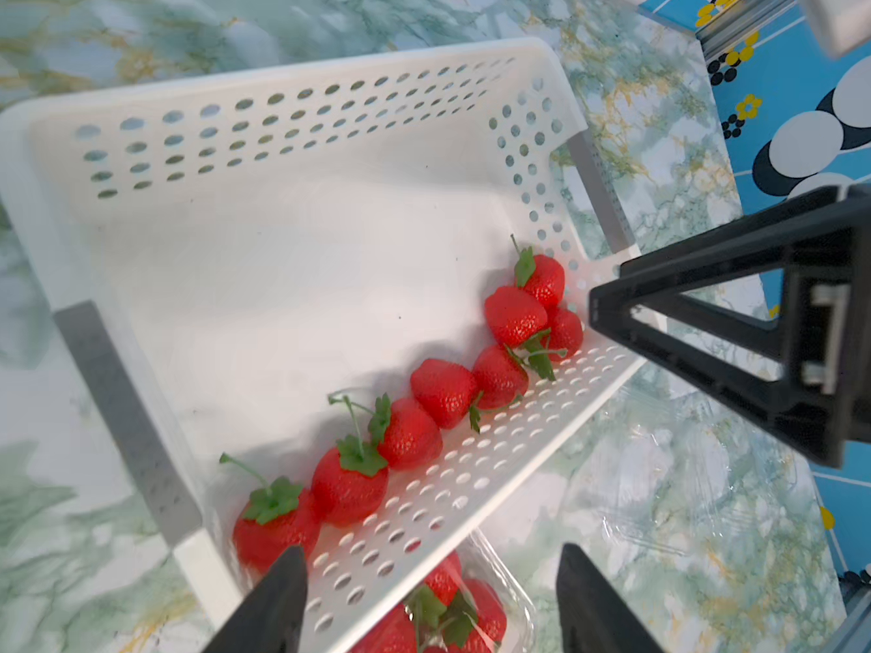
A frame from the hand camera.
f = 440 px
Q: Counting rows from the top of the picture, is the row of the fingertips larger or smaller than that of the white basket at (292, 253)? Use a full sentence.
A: The row number is larger for the fingertips.
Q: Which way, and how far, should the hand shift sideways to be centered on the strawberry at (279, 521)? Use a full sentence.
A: The sideways correction needed to align the end effector with the strawberry at (279, 521) is 6.8cm left.
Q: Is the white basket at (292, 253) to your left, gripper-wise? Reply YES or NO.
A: YES
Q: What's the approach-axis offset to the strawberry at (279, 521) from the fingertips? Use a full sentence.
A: The remaining forward travel before the fingers are even with the strawberry at (279, 521) is 8.5cm.
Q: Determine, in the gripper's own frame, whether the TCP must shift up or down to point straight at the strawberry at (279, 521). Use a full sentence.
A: In gripper coordinates, pointing straight at the strawberry at (279, 521) requires the gripper to move down.
